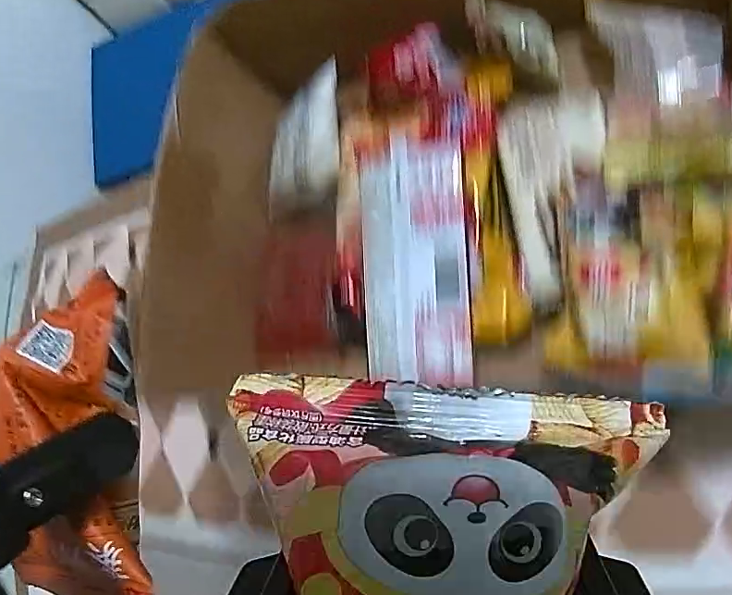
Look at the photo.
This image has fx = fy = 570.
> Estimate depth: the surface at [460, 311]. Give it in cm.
28.5 cm
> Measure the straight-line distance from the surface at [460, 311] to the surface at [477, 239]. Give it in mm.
39 mm
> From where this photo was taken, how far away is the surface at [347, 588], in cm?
8.2 cm
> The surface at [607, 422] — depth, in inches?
3.4 in
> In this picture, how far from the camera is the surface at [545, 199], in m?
0.275 m
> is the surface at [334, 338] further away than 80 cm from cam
no
